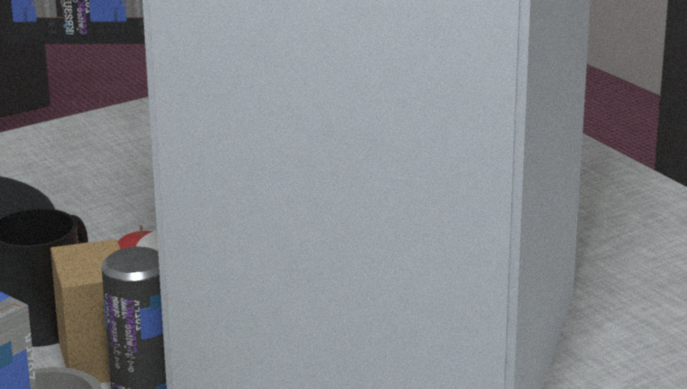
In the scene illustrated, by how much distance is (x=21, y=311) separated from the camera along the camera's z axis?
49.21 inches

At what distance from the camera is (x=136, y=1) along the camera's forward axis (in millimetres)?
1840

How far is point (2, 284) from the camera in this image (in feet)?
4.875

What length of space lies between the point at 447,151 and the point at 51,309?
455mm

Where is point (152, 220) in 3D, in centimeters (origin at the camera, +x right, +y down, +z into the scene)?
(-19.2, 2.6, 172.0)

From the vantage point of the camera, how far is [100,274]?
141.6 centimetres

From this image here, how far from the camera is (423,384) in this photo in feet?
4.230

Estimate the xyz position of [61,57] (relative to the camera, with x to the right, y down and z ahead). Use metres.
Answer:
(-0.746, -0.361, 4.517)

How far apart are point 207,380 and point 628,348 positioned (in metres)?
0.384

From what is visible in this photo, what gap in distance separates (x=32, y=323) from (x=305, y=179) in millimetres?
370

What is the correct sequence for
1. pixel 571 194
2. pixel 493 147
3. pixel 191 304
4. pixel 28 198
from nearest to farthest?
pixel 493 147, pixel 191 304, pixel 571 194, pixel 28 198

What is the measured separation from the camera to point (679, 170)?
7.647ft

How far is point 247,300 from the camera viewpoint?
4.268 ft

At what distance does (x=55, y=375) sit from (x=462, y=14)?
0.497 metres

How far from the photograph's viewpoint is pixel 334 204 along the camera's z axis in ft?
4.081

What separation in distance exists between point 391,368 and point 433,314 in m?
0.060

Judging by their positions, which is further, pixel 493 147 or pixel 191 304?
pixel 191 304

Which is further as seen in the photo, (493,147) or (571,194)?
(571,194)

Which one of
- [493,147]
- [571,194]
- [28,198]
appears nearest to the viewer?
[493,147]

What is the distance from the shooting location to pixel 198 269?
1.301 metres

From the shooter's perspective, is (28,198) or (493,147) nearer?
(493,147)

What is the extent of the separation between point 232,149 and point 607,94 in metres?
3.112

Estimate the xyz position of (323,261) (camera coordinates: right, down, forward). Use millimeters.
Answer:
(-15, 50, 1267)
